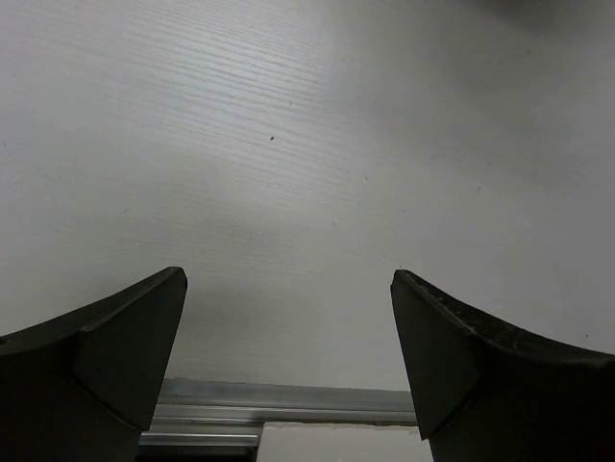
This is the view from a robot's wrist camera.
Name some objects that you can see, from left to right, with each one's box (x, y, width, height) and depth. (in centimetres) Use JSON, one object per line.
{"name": "white board", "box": [0, 0, 615, 390], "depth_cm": 27.1}
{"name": "silver metal rail", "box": [140, 379, 276, 69], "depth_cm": 28.7}
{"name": "white board", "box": [258, 424, 175, 38], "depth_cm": 30.0}

